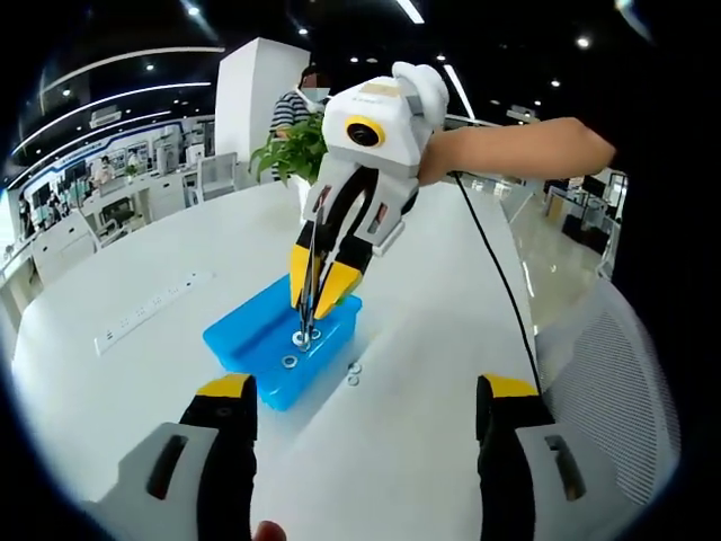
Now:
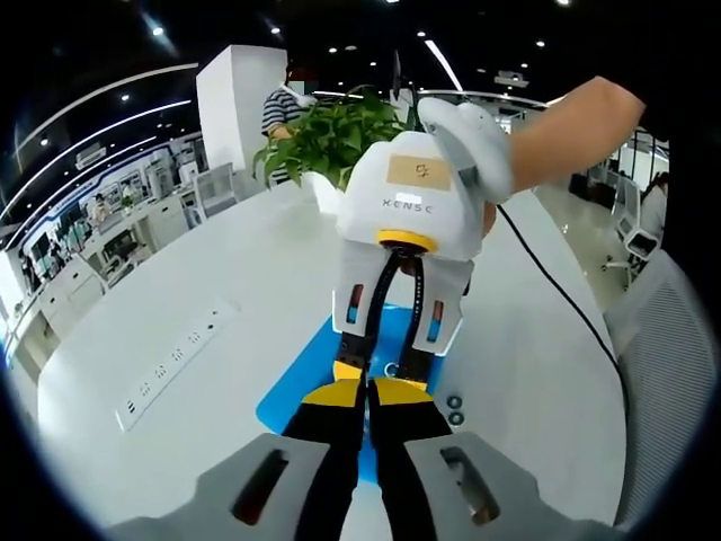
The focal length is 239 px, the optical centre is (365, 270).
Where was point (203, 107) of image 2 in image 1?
[220, 93]
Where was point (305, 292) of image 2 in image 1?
[268, 271]
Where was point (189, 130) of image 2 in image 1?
[203, 111]
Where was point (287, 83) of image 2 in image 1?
[300, 88]
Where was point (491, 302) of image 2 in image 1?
[418, 303]
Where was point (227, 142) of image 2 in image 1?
[235, 132]
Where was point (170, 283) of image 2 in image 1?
[162, 249]
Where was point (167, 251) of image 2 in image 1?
[161, 223]
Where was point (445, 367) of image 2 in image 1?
[357, 342]
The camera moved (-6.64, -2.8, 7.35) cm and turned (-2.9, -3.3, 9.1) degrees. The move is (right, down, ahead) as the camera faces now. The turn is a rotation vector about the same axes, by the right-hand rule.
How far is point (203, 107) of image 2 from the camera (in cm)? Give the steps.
Match in image 1: (220, 93)
Lens distortion: too large to triangulate
Depth ~ 220.3 cm
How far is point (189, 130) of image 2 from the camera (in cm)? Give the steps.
Match in image 1: (203, 111)
Lens distortion: too large to triangulate
Depth ~ 360.4 cm
